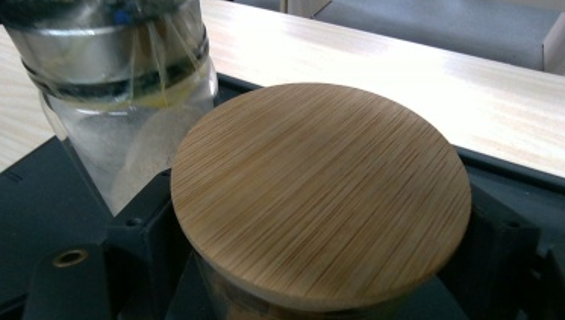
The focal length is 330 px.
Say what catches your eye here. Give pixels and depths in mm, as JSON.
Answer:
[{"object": "round bamboo lid", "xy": [321, 188], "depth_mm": 72}]

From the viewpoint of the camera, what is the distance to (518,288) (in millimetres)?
73

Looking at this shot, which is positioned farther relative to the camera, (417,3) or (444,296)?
(417,3)

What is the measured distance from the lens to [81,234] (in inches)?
7.81

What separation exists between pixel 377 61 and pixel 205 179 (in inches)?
13.11

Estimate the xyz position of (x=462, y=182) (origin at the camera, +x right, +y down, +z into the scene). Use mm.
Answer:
(42, 5, 78)

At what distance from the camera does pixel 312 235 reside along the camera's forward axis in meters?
0.064

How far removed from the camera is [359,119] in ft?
0.295

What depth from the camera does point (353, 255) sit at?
0.061 m

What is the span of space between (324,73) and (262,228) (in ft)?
0.982

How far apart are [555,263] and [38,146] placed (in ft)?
1.011

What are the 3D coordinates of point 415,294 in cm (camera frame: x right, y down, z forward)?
(7.1, 7.2, 17.7)

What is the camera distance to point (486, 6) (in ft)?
6.353

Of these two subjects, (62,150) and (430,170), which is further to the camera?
(62,150)

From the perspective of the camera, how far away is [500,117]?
0.299 metres

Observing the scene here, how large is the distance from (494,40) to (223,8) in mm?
1727

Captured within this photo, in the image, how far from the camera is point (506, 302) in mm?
74

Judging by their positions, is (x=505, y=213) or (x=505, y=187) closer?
(x=505, y=213)
